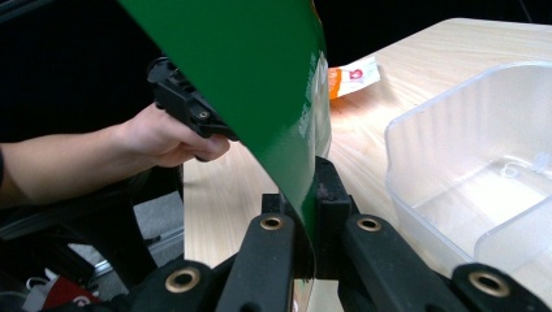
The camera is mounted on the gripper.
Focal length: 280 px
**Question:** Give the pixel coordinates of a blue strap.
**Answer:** I'd need a view that shows the blue strap, and this one doesn't.

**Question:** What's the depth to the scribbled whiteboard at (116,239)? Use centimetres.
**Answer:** This image doesn't seem to have a scribbled whiteboard in it.

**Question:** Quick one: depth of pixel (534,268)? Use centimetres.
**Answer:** Around 18.8 centimeters.

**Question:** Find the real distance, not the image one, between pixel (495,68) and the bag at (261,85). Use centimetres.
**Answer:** roughly 25.1 centimeters

